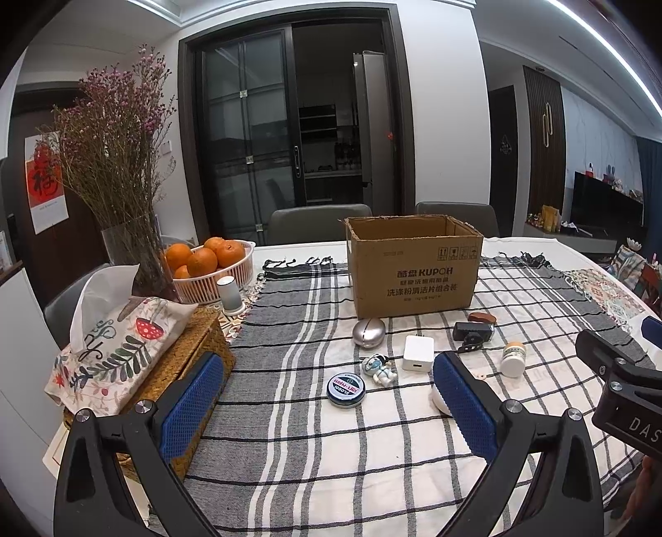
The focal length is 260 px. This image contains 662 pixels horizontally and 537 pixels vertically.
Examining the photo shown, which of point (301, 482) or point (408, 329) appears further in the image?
point (408, 329)

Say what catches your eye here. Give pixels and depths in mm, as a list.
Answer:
- tissue box (123, 351): 200 mm
- white fruit basket (214, 285): 522 mm
- round blue tin (345, 390): 295 mm
- woven basket (194, 351): 268 mm
- white charger (418, 352): 335 mm

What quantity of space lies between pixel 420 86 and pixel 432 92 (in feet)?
0.287

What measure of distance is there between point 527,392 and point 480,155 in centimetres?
168.1

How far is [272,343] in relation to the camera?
41.2 centimetres

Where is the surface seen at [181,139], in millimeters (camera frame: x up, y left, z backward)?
(991, 1026, -1366)

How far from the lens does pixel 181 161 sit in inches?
56.81

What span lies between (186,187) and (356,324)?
1718 millimetres

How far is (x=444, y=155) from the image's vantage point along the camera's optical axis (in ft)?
4.554

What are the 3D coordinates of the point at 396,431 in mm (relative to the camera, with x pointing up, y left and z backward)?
(-175, -80, -252)

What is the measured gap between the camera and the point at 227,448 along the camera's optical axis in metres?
0.237

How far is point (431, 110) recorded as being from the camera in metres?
1.251

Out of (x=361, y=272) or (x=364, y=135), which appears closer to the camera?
(x=361, y=272)

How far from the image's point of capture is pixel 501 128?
7.687ft

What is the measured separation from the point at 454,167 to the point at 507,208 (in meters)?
1.939

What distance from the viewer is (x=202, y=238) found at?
1745mm

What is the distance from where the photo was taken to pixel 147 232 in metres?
0.374

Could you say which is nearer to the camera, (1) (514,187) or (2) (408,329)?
(2) (408,329)
